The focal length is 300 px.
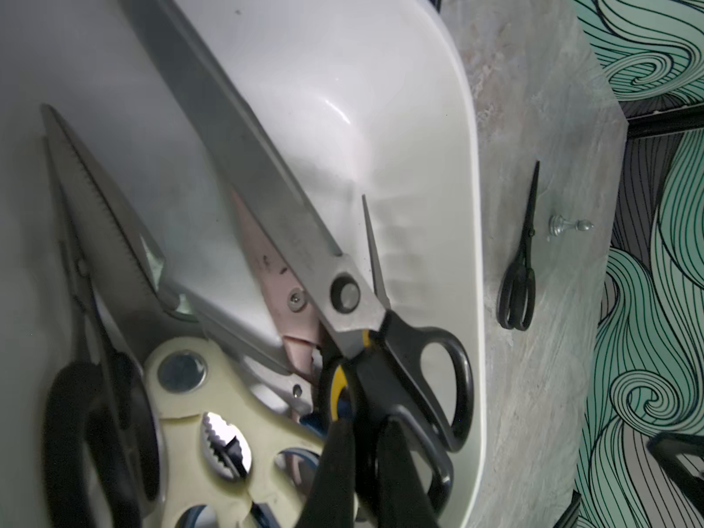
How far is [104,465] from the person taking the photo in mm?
85

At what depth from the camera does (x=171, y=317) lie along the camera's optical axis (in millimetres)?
115

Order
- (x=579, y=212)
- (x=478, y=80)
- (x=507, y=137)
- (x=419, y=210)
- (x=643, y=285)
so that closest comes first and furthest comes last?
(x=419, y=210), (x=478, y=80), (x=507, y=137), (x=579, y=212), (x=643, y=285)

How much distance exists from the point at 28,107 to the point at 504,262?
333mm

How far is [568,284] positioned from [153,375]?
500 millimetres

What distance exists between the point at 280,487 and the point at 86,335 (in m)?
0.09

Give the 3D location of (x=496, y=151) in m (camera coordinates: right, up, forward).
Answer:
(0.139, 0.100, 0.276)

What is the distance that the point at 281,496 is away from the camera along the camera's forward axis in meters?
0.13

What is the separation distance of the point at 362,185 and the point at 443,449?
0.412ft

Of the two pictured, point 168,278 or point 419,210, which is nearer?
point 168,278

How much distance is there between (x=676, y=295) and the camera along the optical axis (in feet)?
1.73

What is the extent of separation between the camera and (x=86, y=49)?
0.10m

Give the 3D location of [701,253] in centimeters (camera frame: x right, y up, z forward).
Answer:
(64.0, 1.8, 50.8)

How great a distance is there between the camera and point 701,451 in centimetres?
18.1

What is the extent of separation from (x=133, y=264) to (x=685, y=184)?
2.722ft

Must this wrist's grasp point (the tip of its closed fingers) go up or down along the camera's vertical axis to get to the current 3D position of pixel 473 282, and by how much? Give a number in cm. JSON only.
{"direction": "up", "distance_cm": 4.3}

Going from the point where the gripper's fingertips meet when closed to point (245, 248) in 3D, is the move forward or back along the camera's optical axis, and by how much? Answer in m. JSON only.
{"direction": "forward", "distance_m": 0.041}

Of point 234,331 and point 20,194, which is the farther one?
point 234,331

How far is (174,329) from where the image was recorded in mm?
115

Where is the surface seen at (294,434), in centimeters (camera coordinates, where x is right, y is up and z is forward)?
(-2.5, -7.0, 13.0)

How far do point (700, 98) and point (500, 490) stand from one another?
0.70 metres

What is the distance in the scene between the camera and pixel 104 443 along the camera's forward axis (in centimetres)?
8.6

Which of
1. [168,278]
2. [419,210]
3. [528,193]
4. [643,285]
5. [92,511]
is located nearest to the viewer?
[92,511]

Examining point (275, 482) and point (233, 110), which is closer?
point (233, 110)

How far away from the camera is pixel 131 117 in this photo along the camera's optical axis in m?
0.11

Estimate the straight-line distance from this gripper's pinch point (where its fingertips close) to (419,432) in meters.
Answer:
0.02

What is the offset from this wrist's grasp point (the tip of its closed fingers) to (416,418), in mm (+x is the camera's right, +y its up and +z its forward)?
(17, 3, 3)
